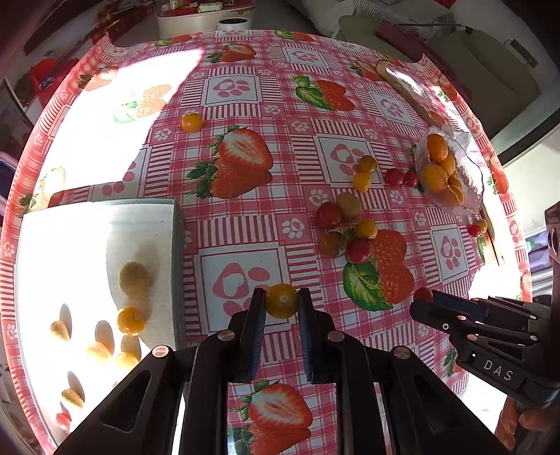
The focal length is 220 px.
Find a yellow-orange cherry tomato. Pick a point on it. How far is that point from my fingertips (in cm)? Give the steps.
Where the fingertips would meet: pixel (281, 295), depth ≈ 13.1 cm
Yellow-orange cherry tomato: pixel (281, 300), depth ≈ 11.6 cm
Ahead = object depth - fingertip depth = 11.6 - 13.1 = -1.5 cm
Right of the fingertips ≈ 0.0 cm
Down from the fingertips ≈ -0.1 cm
Total distance = sqrt(ahead^2 + right^2 + down^2) = sqrt((-1.5)^2 + 0.0^2 + (-0.1)^2) = 1.5 cm
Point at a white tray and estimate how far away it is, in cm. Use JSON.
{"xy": [105, 231], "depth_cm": 14.9}
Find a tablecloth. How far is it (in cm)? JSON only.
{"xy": [245, 224], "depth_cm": 17.8}
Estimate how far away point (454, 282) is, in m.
0.205
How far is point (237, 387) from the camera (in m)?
0.140
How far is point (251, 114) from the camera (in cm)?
21.4
